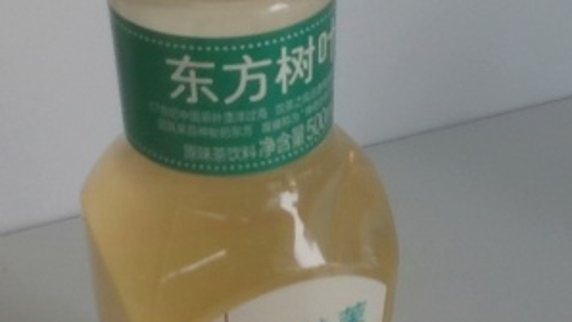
Which lies at the greater depth: the tea bottle at column 233, row 244 or the spot at column 538, row 114? the spot at column 538, row 114
Find the depth of the spot at column 488, row 223. Measure in mm. 405 mm
does the camera sit more than 200 mm from the spot at column 25, row 125
(yes/no) yes
distance camera the spot at column 440, row 27
Measure in mm. 398 mm
hey which is further back, the spot at column 463, row 121 or the spot at column 248, row 8 the spot at column 463, row 121
The spot at column 190, row 146 is how far from the camera (mm)? 159 mm
